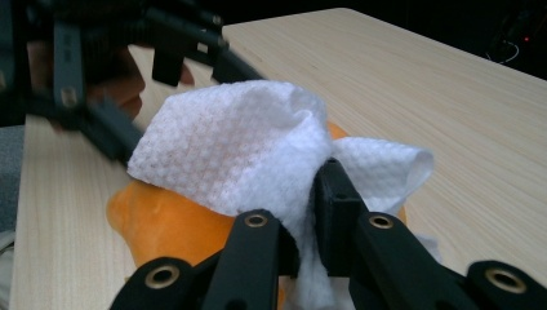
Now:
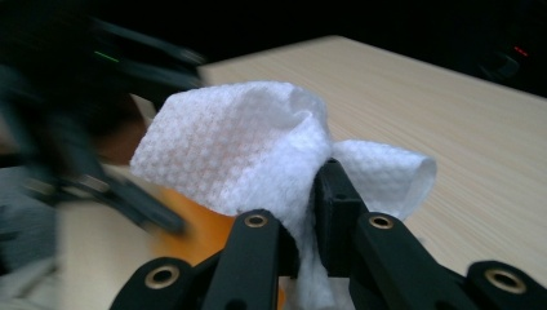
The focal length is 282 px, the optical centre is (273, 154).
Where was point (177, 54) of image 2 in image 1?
moved
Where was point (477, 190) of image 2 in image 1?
[489, 179]
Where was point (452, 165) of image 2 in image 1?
[462, 151]
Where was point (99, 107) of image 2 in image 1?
moved
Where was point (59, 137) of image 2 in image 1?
moved
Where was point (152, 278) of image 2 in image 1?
on the gripper
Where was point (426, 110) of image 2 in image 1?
[435, 90]
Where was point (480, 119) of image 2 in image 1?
[492, 103]
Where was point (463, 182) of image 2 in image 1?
[474, 170]
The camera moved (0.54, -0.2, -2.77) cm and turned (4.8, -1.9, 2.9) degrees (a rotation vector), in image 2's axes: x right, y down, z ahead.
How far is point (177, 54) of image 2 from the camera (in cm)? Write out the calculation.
In image 1: it moved, so can't triangulate
Estimated depth ≈ 17.0 cm
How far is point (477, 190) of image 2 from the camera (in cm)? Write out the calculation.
In image 1: (489, 179)
Lens distortion: small
With the camera's turn undone = (489, 179) rotated by (-4.8, 1.9, -2.9) degrees = (508, 192)
Shift in x = 508 − 477 = 31 px
Pixels from centre = 508 − 273 = 235 px
Depth = (focal length × move right − pixels from centre × move ahead) / shift = (282 × 0.54 − 235 × (-2.77)) / 31 = (152.28 − (-650.95)) / 31 = 803.23 / 31 = 25.9 cm
